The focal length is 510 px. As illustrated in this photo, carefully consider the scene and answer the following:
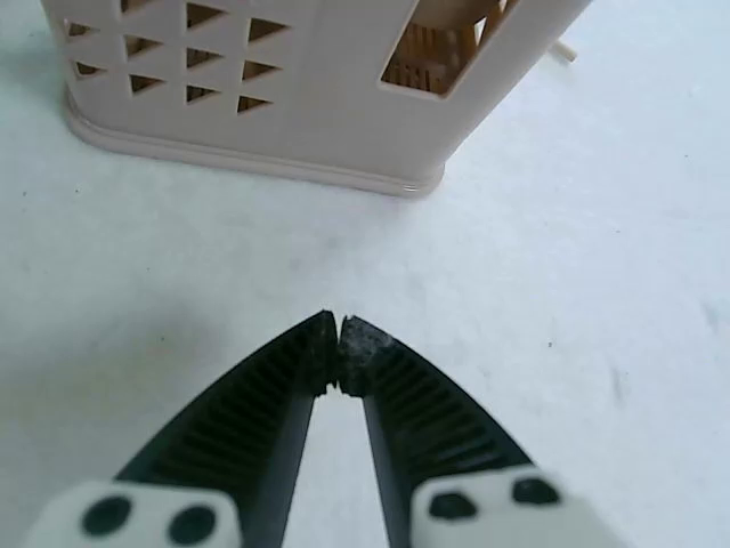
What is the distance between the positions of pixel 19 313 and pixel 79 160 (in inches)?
2.33

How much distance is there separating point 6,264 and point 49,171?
0.037 meters

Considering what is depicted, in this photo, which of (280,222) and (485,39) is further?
(280,222)

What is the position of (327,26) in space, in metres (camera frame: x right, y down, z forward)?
(-0.013, -0.066, 0.138)

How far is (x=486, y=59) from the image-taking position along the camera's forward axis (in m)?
0.149

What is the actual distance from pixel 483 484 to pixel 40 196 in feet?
0.570

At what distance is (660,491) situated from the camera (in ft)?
0.666

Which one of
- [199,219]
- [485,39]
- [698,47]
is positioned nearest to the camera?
[485,39]

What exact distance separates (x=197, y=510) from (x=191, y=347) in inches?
4.10

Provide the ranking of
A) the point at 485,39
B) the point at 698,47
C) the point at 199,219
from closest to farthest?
the point at 485,39 → the point at 199,219 → the point at 698,47

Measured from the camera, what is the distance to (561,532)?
0.234 feet

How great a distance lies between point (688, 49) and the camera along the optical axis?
0.356 meters

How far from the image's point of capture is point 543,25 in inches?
5.43

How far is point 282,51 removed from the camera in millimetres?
147

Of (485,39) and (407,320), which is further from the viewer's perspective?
(407,320)

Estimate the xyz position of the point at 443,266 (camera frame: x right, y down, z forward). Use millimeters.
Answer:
(28, -3, 215)

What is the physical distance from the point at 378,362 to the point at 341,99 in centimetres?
9.2

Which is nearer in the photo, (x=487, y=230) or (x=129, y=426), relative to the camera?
(x=129, y=426)

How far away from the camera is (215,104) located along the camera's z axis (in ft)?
0.556

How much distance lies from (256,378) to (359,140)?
0.108 metres

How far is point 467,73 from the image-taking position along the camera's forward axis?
0.507ft

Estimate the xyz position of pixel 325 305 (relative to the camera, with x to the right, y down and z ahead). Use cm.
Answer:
(-1.9, 1.2, 19.2)

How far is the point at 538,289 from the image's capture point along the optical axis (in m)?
0.226
